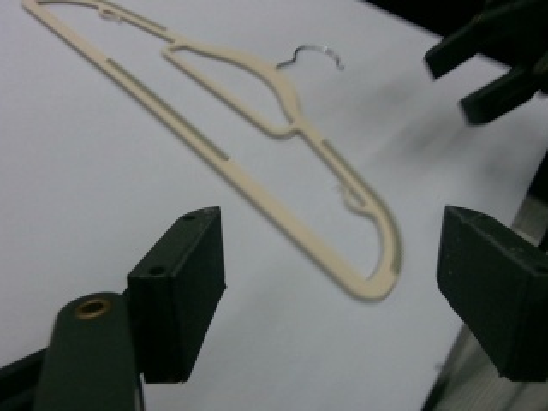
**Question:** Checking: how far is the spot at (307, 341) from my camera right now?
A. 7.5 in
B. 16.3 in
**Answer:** A.

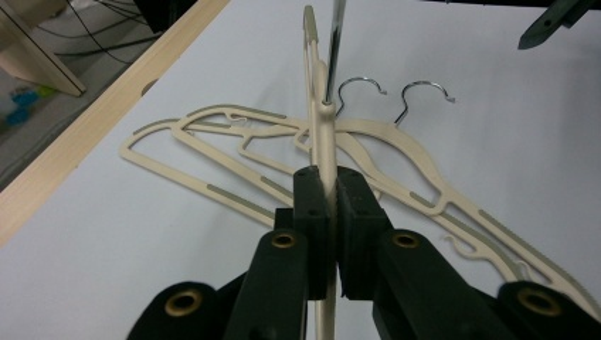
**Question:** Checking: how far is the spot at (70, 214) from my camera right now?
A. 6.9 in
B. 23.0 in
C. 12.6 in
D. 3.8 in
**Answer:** C.

